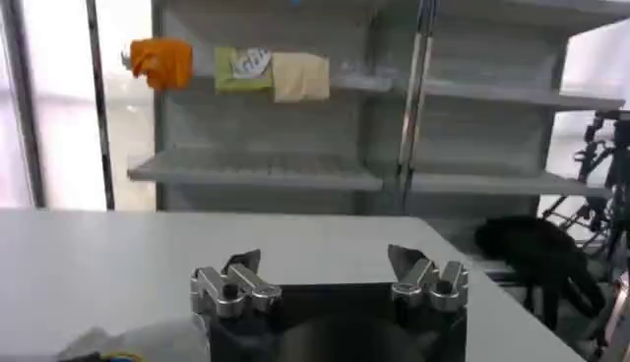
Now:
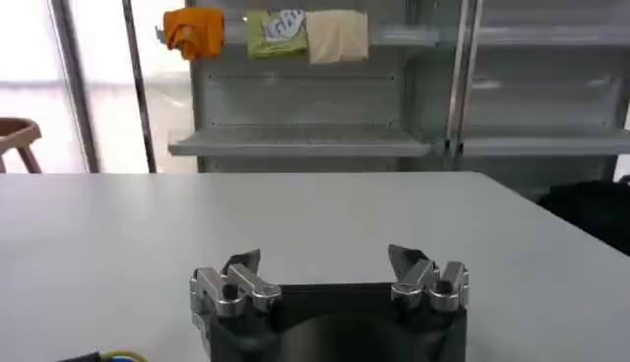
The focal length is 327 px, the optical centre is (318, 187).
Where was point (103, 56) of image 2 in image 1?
[59, 70]
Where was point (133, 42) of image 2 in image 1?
[99, 69]
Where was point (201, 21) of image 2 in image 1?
[169, 52]
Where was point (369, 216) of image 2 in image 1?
[324, 261]
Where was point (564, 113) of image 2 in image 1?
[498, 154]
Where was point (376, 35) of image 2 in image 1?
[336, 79]
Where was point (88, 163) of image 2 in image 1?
[31, 179]
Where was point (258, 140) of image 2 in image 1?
[220, 168]
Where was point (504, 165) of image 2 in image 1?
[448, 198]
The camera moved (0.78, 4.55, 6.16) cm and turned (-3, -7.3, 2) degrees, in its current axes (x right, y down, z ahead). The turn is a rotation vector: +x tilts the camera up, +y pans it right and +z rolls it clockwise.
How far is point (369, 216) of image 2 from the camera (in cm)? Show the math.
Match in image 1: (324, 261)
Lens distortion: small
With the camera's turn undone = (324, 261) rotated by (3, 7.3, -2) degrees = (368, 243)
Parallax in y = 243 − 216 = 27 px
Pixels from centre = 243 − 187 = 56 px
Depth = (focal length × move down − pixels from centre × move ahead) / parallax = (327 × 4.55 − 56 × 6.16) / 27 = (1487.85 − 344.96) / 27 = 1142.89 / 27 = 42.3 cm
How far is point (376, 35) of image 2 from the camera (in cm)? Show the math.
Match in image 1: (336, 79)
Lens distortion: small
With the camera's turn undone = (336, 79) rotated by (3, 7.3, -2) degrees = (375, 57)
Parallax in y = 57 − 35 = 22 px
Pixels from centre = 57 − 187 = -130 px
Depth = (focal length × move down − pixels from centre × move ahead) / parallax = (327 × 4.55 − (-130) × 6.16) / 22 = (1487.85 − (-800.8)) / 22 = 2288.65 / 22 = 104.0 cm
